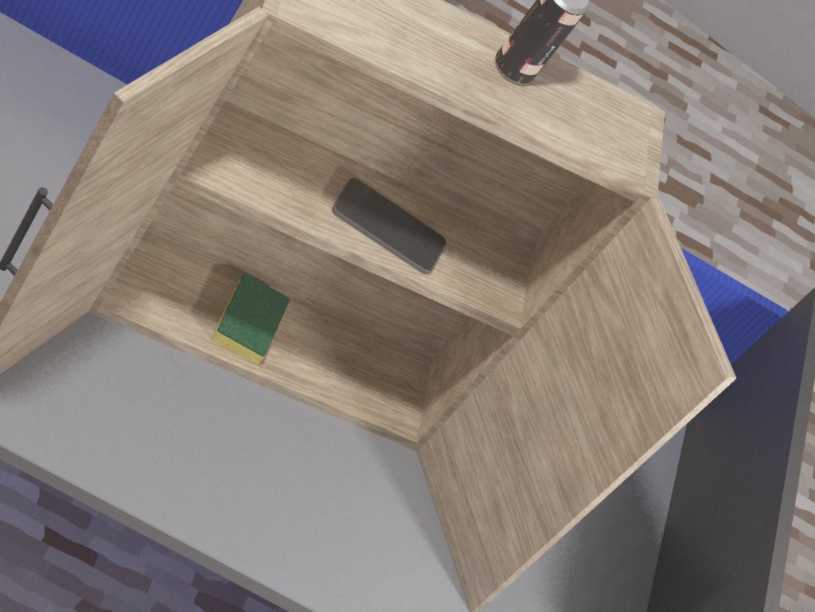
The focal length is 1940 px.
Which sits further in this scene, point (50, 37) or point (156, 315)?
point (50, 37)

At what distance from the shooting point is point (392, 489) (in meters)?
2.629

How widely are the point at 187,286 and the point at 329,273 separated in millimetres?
194

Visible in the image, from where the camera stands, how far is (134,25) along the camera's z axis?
9.142 feet

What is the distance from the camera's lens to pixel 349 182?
245.4 cm

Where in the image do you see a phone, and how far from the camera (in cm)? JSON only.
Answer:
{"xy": [389, 225], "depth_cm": 244.3}

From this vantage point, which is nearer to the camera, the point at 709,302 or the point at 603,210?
the point at 603,210

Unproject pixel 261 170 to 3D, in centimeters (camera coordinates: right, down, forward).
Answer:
(-18.1, -16.8, 240.6)

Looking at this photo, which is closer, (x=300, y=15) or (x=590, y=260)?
(x=300, y=15)

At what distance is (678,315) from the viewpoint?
2.209m

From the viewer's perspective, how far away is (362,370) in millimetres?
2698

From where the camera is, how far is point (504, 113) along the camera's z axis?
2.215 m

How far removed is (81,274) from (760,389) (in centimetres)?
99.0

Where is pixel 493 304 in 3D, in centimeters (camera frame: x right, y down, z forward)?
(10.9, -0.3, 246.2)

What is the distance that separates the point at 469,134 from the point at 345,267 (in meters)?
0.318

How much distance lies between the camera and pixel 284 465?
8.426 feet

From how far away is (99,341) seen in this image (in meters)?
2.543

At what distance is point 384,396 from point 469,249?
29.8 cm
